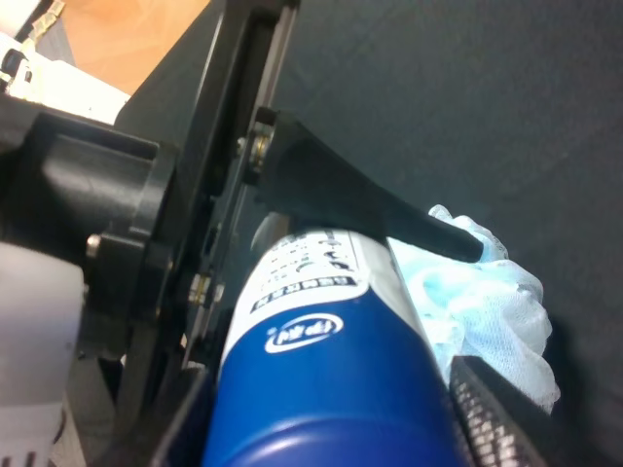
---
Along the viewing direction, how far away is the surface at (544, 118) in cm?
36.0
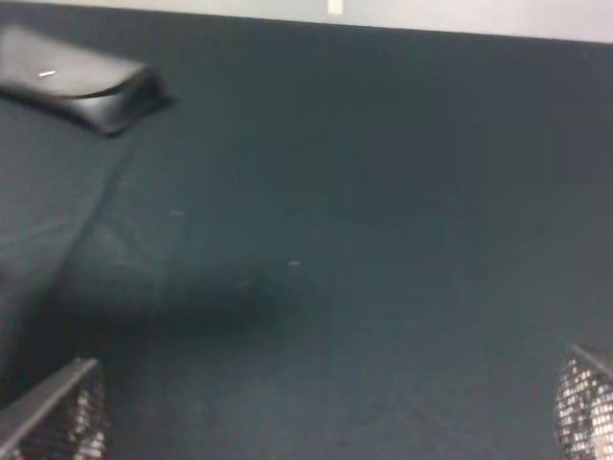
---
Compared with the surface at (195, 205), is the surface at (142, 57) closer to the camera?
No.
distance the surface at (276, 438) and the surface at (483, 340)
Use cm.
15.3
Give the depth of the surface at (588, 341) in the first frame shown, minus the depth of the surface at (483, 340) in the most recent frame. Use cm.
-7.5
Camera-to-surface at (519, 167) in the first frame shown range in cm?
36.3
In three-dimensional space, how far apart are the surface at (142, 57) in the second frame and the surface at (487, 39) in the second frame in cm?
36.6
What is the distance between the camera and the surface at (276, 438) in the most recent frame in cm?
35.7
